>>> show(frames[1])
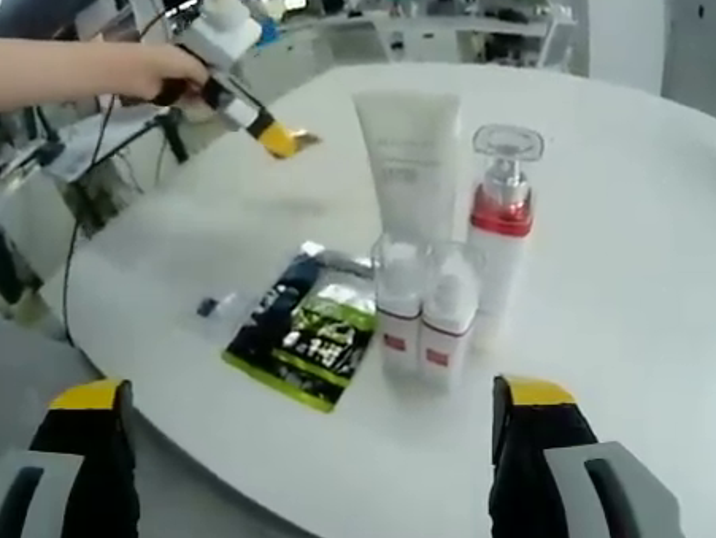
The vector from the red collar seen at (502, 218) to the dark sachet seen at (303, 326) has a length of 0.19 m.
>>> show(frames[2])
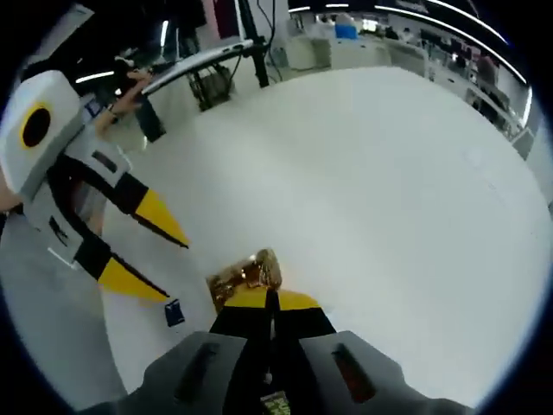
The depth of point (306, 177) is 0.19 m.
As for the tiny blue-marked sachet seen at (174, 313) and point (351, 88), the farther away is point (351, 88).
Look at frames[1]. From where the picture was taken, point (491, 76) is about 0.79 m away.
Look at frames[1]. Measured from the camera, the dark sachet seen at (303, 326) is 0.29 m away.
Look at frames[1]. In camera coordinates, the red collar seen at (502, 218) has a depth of 0.17 m.
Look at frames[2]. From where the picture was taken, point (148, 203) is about 0.10 m away.
